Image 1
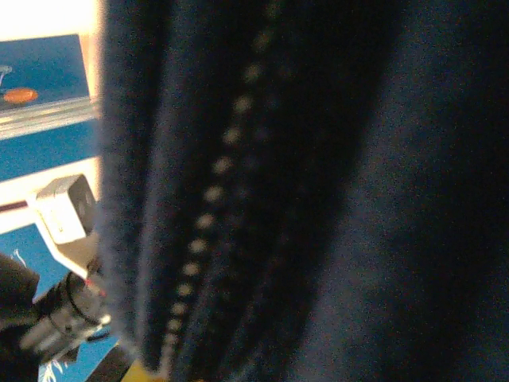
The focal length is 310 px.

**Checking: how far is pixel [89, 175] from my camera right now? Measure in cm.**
76.7 cm

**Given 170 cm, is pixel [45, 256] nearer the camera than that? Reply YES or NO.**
YES

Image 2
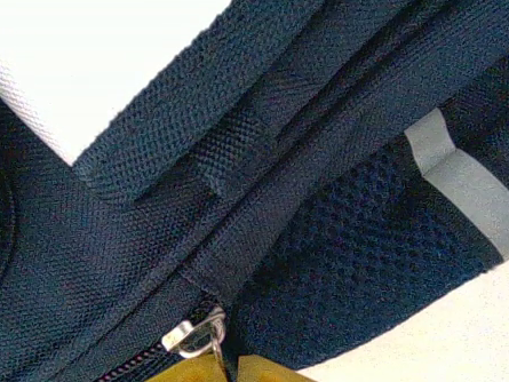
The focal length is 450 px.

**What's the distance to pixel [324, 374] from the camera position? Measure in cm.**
16.1 cm

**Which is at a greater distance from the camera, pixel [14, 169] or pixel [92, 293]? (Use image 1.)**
Pixel [14, 169]

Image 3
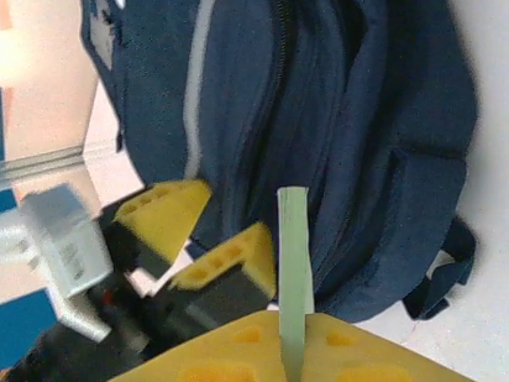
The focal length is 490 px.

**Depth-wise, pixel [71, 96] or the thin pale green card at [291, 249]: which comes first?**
The thin pale green card at [291, 249]

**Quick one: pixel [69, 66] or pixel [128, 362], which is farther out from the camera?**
Pixel [69, 66]

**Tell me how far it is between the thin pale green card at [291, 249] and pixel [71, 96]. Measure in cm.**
81.7 cm

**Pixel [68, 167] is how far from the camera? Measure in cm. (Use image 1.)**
74.9 cm

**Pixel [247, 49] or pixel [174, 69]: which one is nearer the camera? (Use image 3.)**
Pixel [247, 49]

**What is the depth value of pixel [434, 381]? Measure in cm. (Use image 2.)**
15.8 cm

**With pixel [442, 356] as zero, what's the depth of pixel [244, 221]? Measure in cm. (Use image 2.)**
-6.7 cm

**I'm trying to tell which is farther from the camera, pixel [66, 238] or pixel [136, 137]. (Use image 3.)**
Pixel [136, 137]

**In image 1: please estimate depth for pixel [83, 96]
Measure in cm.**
73.5 cm

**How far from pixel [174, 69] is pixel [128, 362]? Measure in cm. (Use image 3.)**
17.4 cm

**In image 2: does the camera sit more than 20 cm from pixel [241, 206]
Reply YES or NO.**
NO

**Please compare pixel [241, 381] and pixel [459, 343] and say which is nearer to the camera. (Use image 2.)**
Pixel [241, 381]

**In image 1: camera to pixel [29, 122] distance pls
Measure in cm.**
72.2 cm

